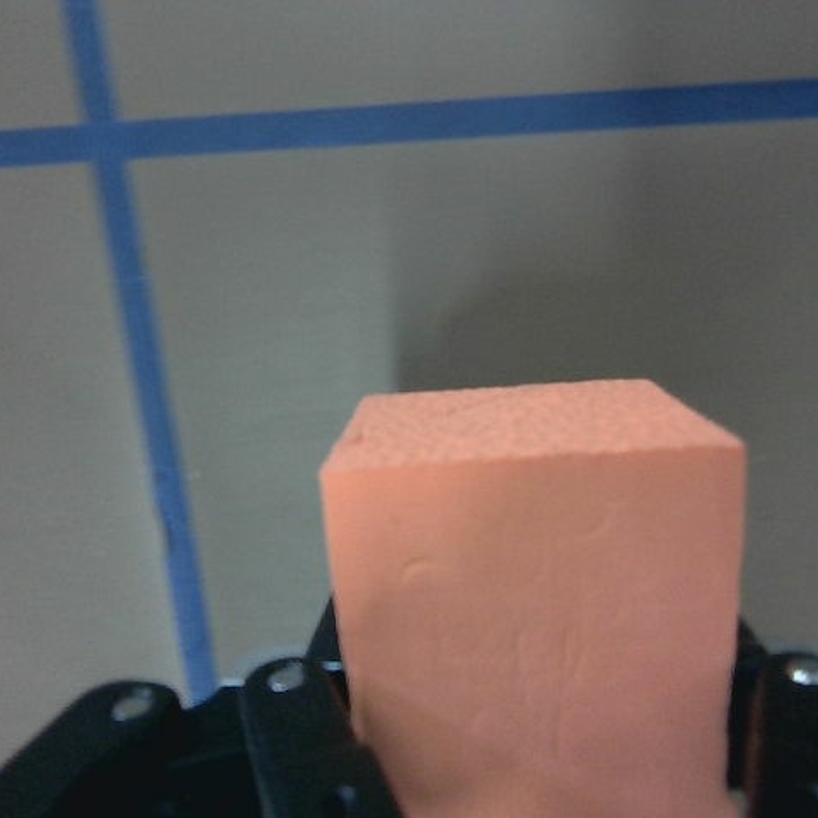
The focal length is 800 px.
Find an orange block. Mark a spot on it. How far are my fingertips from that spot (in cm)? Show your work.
Where the fingertips would meet: at (522, 599), depth: about 15.9 cm
Orange block: at (537, 541), depth: about 11.6 cm
Forward = object depth - fingertip depth = 11.6 - 15.9 = -4.3 cm
Right of the fingertips: about -0.1 cm
Down from the fingertips: about -1.9 cm
Straight-line distance = sqrt(forward^2 + right^2 + down^2) = sqrt((-4.3)^2 + (-0.1)^2 + (-1.9)^2) = 4.7 cm
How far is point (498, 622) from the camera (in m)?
0.117
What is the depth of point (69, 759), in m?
0.094
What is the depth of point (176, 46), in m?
0.207
